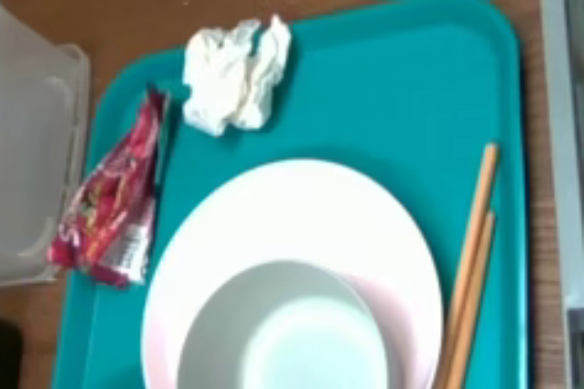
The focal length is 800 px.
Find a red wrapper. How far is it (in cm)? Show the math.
Location: (109, 208)
Endpoints: (91, 275), (160, 93)
Size in pixels = √((160 − 91)² + (275 − 93)²) = 195 px
Actual size ≈ 12.6 cm
Distance = focal length × actual size ÷ size in pixels = 800 × 12.6 ÷ 195 = 51.7 cm
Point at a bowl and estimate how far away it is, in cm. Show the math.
Location: (284, 380)
Endpoints: (178, 386), (388, 386)
Size in pixels = 388 − 178 = 210 px
Actual size ≈ 10.9 cm
Distance = focal length × actual size ÷ size in pixels = 800 × 10.9 ÷ 210 = 41.5 cm
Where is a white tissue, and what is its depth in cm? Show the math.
Location: (235, 70)
Endpoints: (186, 76), (282, 76)
Size in pixels = 282 − 186 = 96 px
Actual size ≈ 6.3 cm
Distance = focal length × actual size ÷ size in pixels = 800 × 6.3 ÷ 96 = 52.5 cm
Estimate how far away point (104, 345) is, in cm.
52.5
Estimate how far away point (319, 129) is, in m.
0.485
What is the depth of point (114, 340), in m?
0.522
